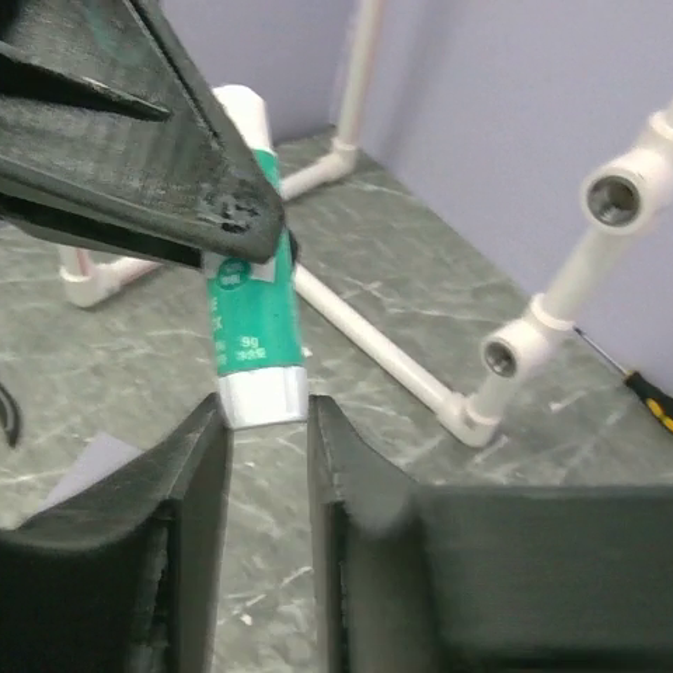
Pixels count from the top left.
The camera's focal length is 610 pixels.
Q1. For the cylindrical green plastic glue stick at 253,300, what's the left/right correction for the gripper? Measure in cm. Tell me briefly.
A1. Close to 0.3 cm to the left.

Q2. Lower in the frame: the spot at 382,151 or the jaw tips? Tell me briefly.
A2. The jaw tips are lower in the frame.

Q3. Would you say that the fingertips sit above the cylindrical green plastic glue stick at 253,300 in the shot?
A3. No.

